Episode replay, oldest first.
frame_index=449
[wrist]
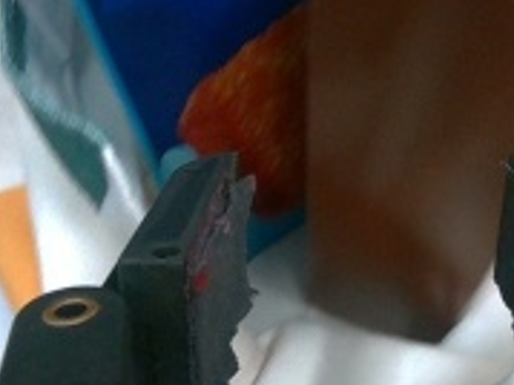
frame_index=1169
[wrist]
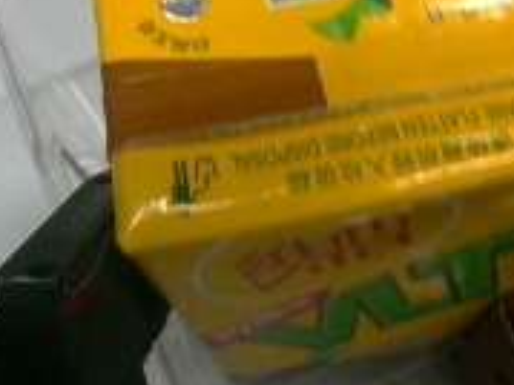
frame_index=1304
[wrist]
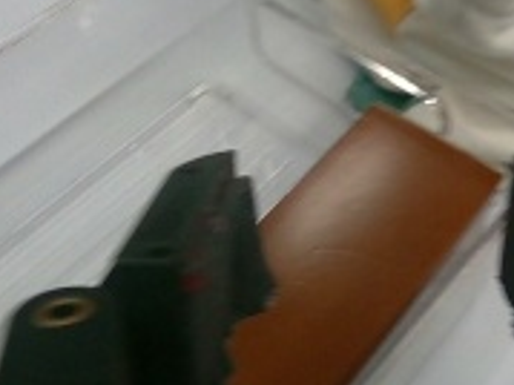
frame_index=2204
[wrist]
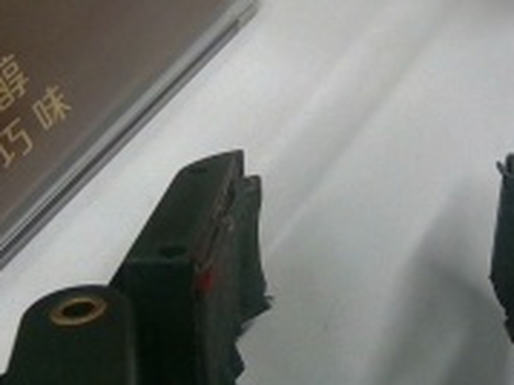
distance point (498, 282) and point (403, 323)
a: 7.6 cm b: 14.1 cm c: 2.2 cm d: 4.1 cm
c

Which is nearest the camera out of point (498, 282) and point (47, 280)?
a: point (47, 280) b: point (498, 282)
b

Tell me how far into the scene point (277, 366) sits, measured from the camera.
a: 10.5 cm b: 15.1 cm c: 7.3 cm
a

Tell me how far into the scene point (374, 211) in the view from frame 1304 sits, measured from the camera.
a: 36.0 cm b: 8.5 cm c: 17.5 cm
c

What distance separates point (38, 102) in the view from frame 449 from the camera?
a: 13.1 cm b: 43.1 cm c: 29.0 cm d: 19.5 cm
a

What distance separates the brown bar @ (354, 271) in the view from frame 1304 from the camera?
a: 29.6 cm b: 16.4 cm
b

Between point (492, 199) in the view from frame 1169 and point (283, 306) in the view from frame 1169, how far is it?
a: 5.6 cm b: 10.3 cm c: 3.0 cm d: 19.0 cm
c

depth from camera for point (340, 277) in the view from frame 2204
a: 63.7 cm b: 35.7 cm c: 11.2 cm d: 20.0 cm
c

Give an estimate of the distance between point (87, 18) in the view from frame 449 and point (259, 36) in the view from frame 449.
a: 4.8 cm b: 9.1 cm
a

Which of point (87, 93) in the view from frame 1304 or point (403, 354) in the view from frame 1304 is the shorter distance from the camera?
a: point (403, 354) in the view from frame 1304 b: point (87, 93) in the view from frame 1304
a

